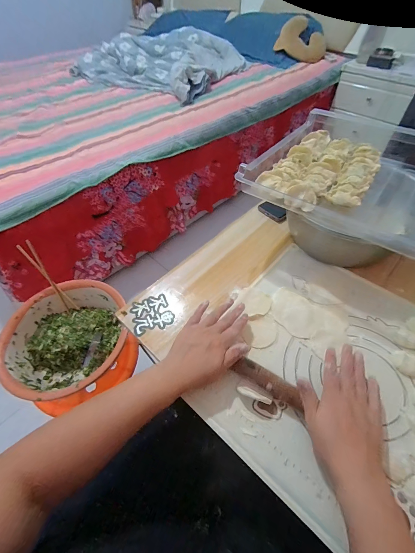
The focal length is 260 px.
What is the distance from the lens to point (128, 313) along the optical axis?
0.489 metres

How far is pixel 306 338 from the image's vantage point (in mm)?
444

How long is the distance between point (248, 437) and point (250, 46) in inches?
86.67

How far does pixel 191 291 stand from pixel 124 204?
663mm

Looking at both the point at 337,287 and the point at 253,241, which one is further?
the point at 253,241

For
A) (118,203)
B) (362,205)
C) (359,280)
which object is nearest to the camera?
(362,205)

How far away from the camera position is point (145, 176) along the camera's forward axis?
1027 millimetres

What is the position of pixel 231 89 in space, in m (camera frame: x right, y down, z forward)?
(0.125, -0.978, 1.344)

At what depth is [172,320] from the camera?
47.9cm

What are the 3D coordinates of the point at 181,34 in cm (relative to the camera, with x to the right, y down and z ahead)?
(-16.2, -150.9, 159.7)

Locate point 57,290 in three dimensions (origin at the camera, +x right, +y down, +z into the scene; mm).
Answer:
(-399, 38, 682)

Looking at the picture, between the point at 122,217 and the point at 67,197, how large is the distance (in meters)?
0.233

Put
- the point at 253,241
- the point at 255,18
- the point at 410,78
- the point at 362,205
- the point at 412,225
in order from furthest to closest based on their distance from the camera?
the point at 255,18, the point at 410,78, the point at 253,241, the point at 362,205, the point at 412,225

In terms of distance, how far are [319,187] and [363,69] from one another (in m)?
1.677

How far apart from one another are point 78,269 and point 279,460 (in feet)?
3.174

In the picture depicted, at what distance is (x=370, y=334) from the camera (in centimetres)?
45.0

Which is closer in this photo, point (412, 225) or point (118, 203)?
point (412, 225)

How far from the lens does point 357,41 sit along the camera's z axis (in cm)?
160.3

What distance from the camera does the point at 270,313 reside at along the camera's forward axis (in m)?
0.473

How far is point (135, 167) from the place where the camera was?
38.07 inches

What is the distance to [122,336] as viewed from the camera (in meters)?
0.592

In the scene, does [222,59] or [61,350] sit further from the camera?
[222,59]

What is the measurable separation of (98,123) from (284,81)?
103.1cm
